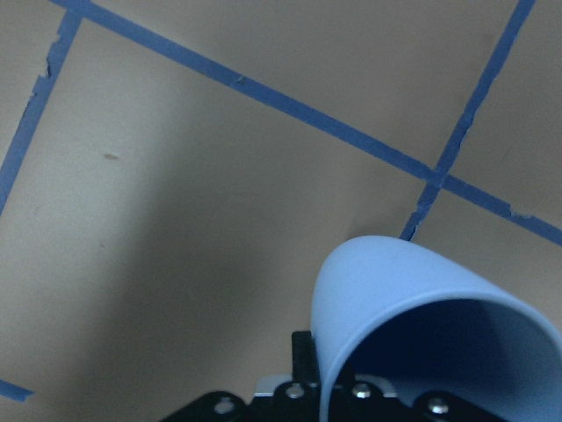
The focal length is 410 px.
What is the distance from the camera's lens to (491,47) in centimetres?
25.0

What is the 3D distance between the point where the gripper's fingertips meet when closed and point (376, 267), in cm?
4.5

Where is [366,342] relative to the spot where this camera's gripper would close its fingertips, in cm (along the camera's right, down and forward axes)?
(3.6, 1.8, 7.6)

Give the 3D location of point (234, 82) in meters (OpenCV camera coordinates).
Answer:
(-0.030, -0.076, 0.242)

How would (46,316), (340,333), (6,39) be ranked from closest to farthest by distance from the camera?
1. (340,333)
2. (6,39)
3. (46,316)

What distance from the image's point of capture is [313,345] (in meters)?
0.15

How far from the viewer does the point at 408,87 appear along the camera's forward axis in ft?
0.82

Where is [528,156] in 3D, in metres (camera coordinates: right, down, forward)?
(0.156, -0.035, 0.260)

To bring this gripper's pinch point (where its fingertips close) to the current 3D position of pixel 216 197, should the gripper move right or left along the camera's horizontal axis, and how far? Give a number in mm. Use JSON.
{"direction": "left", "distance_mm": 54}

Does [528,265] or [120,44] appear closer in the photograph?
[120,44]

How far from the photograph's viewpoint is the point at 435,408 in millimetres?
106

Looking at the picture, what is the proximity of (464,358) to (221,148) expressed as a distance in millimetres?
171

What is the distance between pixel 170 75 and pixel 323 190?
11.4cm

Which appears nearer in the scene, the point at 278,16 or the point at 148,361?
the point at 278,16

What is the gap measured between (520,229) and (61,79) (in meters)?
0.30

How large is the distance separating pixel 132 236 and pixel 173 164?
0.05 metres

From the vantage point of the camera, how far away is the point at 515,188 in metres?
0.26

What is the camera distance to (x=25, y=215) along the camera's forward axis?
0.802 ft

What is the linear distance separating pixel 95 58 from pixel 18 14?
0.156ft

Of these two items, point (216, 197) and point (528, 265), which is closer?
point (216, 197)

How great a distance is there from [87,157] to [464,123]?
9.13 inches

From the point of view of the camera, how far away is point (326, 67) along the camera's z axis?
24.4cm

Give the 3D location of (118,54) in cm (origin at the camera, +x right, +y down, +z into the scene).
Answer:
(-9.6, -9.1, 23.5)

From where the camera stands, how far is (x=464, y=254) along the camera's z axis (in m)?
0.27

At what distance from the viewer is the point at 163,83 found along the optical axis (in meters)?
0.24

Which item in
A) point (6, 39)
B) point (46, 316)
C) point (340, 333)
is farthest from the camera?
point (46, 316)

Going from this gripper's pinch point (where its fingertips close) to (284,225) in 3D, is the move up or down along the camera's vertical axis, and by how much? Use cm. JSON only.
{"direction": "up", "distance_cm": 4.9}
